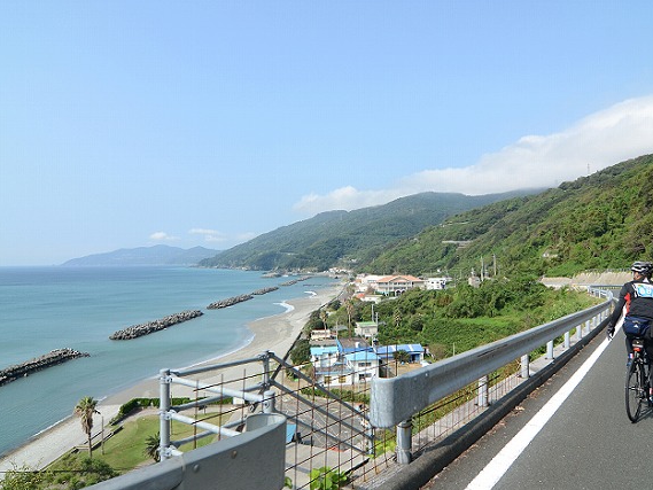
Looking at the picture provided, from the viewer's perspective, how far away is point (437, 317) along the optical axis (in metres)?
52.8

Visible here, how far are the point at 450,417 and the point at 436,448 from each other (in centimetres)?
101

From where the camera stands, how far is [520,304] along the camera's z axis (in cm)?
4238

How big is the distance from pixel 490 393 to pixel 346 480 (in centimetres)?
316

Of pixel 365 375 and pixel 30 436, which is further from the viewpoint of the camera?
pixel 30 436

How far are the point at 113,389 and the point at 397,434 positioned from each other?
130 feet

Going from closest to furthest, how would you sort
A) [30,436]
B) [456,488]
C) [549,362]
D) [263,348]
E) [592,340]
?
[456,488] < [549,362] < [592,340] < [30,436] < [263,348]

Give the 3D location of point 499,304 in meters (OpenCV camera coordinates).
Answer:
(16.96, 5.83, 46.27)

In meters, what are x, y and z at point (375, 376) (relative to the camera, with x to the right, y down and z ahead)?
(0.36, 0.95, 3.48)

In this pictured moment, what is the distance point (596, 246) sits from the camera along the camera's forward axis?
2381 inches

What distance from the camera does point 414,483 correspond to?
349 cm

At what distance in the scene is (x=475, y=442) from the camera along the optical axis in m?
4.57

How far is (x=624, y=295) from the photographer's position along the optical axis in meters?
5.67

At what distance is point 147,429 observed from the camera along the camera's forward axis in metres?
28.7

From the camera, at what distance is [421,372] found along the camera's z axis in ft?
12.4

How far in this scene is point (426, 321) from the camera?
170ft

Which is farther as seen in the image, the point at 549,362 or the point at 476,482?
the point at 549,362

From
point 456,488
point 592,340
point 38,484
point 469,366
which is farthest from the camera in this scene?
point 38,484

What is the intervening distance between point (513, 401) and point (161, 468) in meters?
5.17

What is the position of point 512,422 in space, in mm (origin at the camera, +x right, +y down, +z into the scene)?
(2035, 1943, 5179)

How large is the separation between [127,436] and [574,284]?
4536 cm

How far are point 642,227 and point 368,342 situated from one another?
32.6 m
